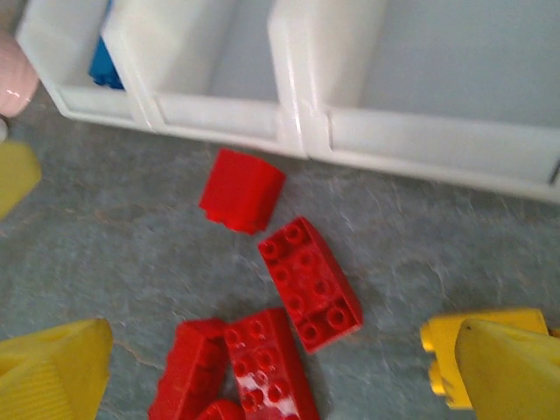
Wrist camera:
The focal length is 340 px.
The camera sees the point at (242, 192) at a depth of 191 millimeters.
The estimated distance from the point at (24, 217) to the long red brick seen at (310, 283) is 328 millimeters.
The camera is separated from the point at (496, 49) by 174 millimeters.
The camera depth at the long red brick seen at (310, 283) is 174 millimeters.
Checking the point at (485, 77) against the point at (192, 132), the one with less depth is the point at (485, 77).
The distance of the point at (471, 55) from the point at (485, 77) is about 15 millimeters.
The z-distance from the camera to the point at (24, 217) is 346 millimeters.
